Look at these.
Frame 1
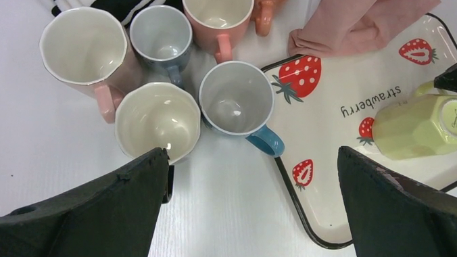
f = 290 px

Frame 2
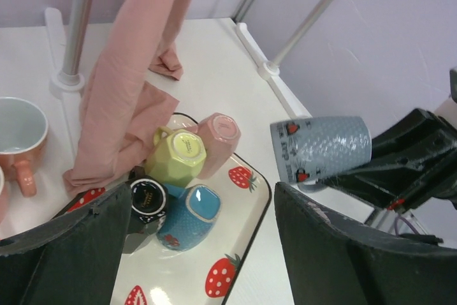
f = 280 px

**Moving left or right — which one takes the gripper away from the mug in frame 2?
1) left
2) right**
2

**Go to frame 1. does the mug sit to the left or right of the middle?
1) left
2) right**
2

